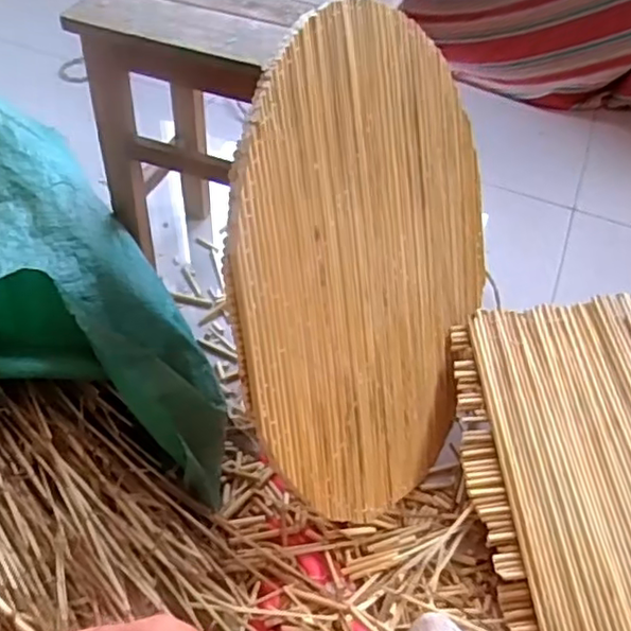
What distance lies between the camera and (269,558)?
0.784 m

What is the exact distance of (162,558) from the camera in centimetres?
71.9

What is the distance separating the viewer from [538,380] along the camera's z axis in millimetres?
910

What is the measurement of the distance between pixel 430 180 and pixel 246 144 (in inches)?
14.50

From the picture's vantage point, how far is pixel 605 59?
150.8 cm

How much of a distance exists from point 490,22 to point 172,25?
42.36 inches

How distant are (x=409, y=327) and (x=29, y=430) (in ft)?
1.538

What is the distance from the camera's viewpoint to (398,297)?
31.56 inches

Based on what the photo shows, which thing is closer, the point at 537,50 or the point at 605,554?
the point at 605,554

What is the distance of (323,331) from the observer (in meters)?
0.650

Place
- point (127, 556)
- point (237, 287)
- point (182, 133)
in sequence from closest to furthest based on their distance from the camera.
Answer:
1. point (237, 287)
2. point (127, 556)
3. point (182, 133)

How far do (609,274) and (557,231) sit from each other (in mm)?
129

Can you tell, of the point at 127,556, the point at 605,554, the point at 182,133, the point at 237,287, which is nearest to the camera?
the point at 237,287

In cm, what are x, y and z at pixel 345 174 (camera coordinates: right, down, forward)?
(3.0, -14.4, 68.0)

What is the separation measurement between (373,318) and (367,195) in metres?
0.136

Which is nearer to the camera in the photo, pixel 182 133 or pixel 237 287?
pixel 237 287

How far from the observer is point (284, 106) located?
59.0cm

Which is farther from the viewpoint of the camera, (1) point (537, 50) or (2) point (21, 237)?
(1) point (537, 50)

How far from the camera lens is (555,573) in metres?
0.782

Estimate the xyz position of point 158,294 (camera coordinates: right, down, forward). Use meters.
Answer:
(-0.214, -0.029, 0.908)

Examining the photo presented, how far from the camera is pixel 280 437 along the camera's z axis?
0.606m

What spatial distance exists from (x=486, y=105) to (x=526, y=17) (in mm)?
263

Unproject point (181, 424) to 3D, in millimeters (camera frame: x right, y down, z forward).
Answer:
(-153, 125, 762)
